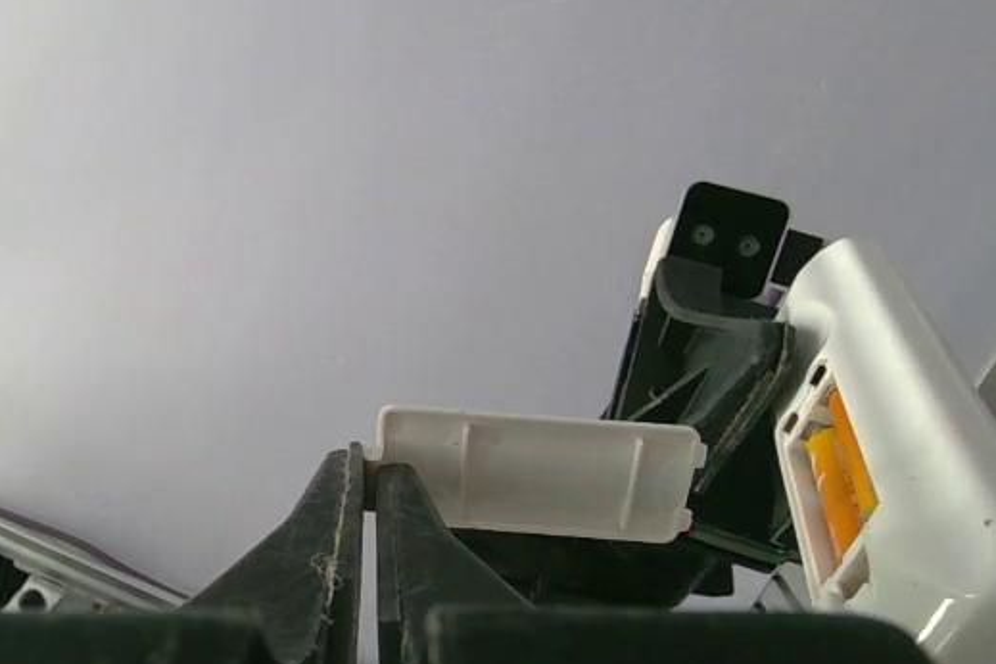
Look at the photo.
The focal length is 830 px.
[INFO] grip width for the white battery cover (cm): 2
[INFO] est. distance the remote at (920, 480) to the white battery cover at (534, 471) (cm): 6
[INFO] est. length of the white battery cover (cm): 5
